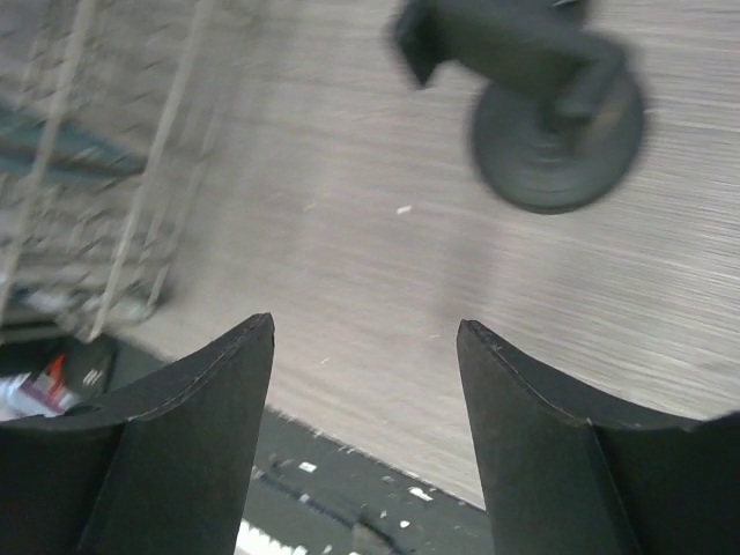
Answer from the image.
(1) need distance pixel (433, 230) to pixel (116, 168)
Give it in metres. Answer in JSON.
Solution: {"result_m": 0.225}
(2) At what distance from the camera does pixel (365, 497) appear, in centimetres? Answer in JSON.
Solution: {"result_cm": 35.1}
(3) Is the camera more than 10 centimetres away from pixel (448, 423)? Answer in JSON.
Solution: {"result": true}
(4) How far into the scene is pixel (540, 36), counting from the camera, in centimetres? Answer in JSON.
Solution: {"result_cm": 12.7}
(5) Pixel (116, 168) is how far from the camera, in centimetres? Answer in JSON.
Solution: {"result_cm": 30.7}
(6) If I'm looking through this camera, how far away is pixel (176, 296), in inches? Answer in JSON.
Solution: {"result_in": 16.6}
